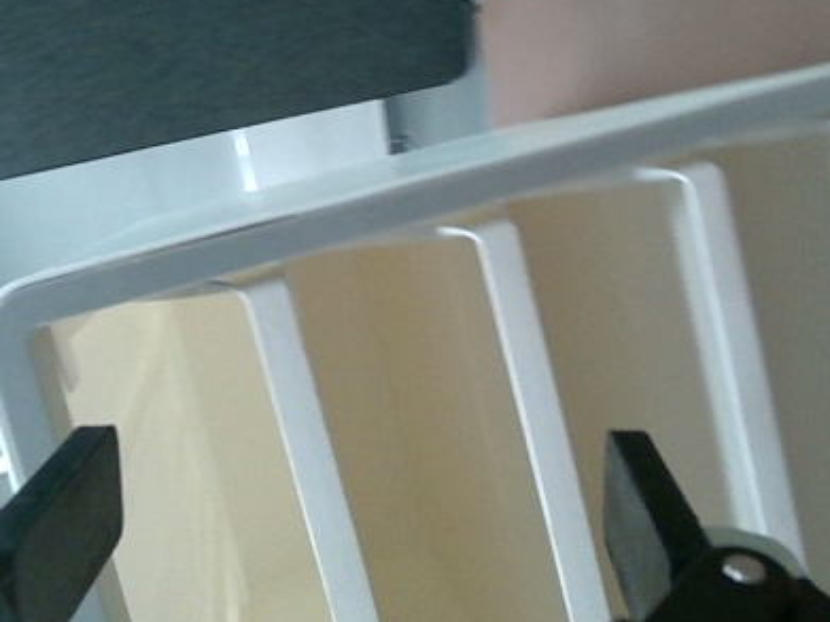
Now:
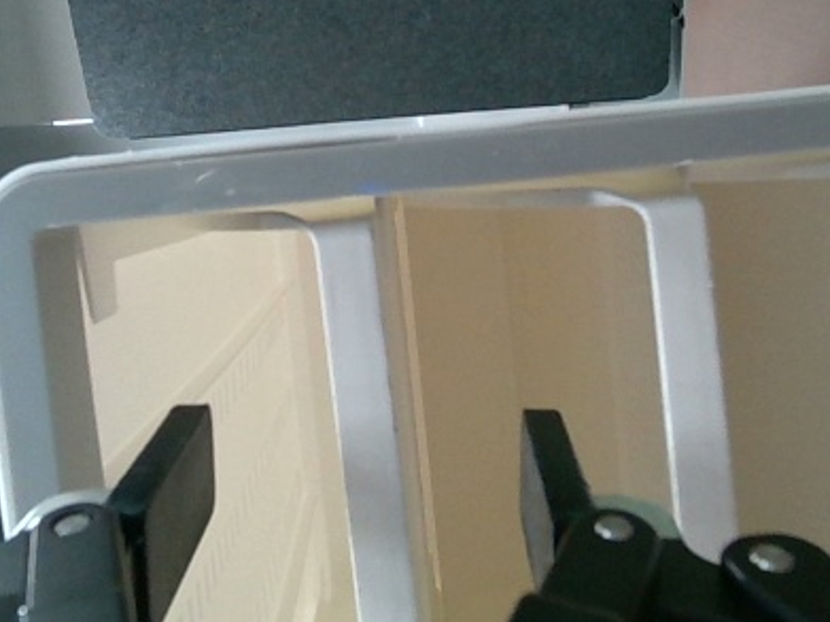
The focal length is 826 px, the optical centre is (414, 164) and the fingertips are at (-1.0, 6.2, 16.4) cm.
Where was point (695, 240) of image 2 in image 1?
[513, 249]
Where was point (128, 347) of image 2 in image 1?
[92, 405]
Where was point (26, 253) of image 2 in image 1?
[24, 350]
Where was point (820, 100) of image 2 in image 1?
[580, 147]
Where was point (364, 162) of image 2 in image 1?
[276, 236]
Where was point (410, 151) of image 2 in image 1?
[308, 223]
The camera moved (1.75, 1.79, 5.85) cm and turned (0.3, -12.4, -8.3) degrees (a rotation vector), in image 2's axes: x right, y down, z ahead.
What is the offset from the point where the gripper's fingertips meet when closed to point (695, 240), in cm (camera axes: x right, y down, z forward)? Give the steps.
Match in image 1: (513, 249)
Lens distortion: small
Corrected for the turn = (513, 249) rotated by (-0.3, 12.4, 8.3) degrees = (687, 285)
Parallax in y = 285 - 240 = 45 px
Pixels from centre = 285 - 164 = 121 px
Depth = (focal length * move down - pixels from centre * move ahead) / parallax = (826 * 1.79 - 121 * 5.85) / 45 = (1478.54 - 707.85) / 45 = 770.69 / 45 = 17.1 cm
Right of the camera = (x - centre x) * depth / focal length = (695 - 414) * 17.1 / 826 = 5.8 cm
Down from the camera = (y - centre y) * depth / focal length = (240 - 164) * 17.1 / 826 = 1.6 cm
From the fingertips = (right, down, depth) - fingertips = (5.8, 1.6, 17.1) - (-1.0, 6.2, 16.4) = (6.8, -4.6, 0.7) cm
Would the fingertips close on that exact spot? no
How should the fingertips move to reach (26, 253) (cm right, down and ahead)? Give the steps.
Match in image 1: (24, 350)
Lens distortion: small
Corrected for the turn = (24, 350) rotated by (-0.3, 12.4, 8.3) degrees = (204, 299)
Parallax in x = 204 - 26 = 178 px
Pixels from centre = 204 - 414 = -210 px
Depth = (focal length * move right - pixels from centre * move ahead) / parallax = (826 * 1.75 - (-210) * 5.85) / 178 = (1445.5 - (-1228.5)) / 178 = 2674 / 178 = 15.0 cm
Right of the camera = (x - centre x) * depth / focal length = (26 - 414) * 15.0 / 826 = -7.0 cm
Down from the camera = (y - centre y) * depth / focal length = (253 - 164) * 15.0 / 826 = 1.6 cm
From the fingertips = (right, down, depth) - fingertips = (-7.0, 1.6, 15.0) - (-1.0, 6.2, 16.4) = (-6.0, -4.6, -1.4) cm
Would the fingertips close on that exact spot? no
